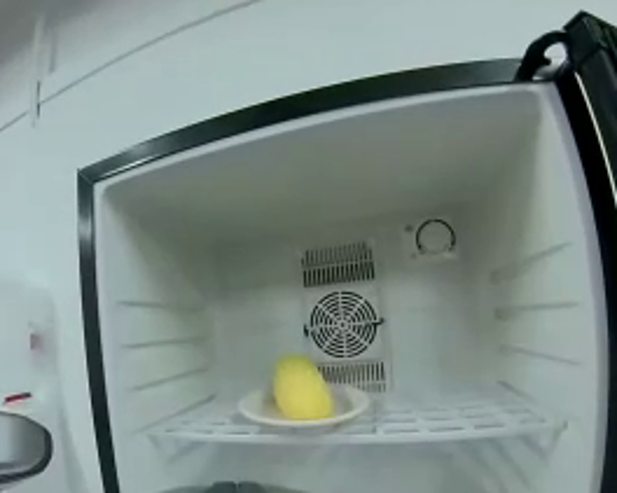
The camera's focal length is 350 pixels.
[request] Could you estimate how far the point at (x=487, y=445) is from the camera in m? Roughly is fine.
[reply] Approx. 0.37 meters.
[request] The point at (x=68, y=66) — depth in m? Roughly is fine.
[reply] Approx. 1.28 meters.
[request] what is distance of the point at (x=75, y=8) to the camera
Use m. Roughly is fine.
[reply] Approx. 1.36 meters.
